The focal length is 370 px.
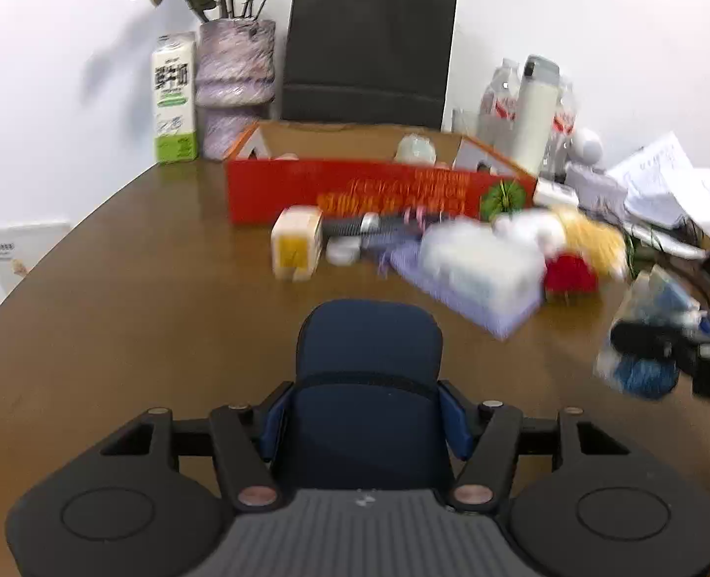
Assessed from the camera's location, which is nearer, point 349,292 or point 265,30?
point 349,292

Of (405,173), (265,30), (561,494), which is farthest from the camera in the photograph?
(265,30)

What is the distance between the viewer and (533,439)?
0.086 m

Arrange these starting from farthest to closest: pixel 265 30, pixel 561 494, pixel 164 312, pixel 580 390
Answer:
pixel 265 30 > pixel 164 312 > pixel 580 390 > pixel 561 494

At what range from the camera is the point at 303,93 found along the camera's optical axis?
509 mm

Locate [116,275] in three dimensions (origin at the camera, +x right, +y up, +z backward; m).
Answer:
(-0.210, 0.013, -0.275)

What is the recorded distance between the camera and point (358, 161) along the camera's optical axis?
32.9 cm

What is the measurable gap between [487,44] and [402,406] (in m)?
0.697

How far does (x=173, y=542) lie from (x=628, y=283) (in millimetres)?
445

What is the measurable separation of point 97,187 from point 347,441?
863 millimetres

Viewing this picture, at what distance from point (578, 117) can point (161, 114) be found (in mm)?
802

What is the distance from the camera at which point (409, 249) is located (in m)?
0.312

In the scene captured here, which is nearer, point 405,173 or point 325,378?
point 325,378

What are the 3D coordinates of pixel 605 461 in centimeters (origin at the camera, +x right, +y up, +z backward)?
(5.3, -3.6, -5.8)

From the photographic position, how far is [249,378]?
0.200 meters

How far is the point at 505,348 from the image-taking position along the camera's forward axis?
235 millimetres

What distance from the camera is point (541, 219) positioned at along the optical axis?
0.304 metres

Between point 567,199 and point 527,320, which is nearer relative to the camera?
point 527,320

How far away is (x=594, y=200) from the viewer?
492mm

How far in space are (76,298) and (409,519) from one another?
1.017 ft

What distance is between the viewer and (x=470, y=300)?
25.9cm

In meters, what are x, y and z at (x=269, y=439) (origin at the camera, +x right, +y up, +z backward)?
(-0.024, -0.042, -0.095)

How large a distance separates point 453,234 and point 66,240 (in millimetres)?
410
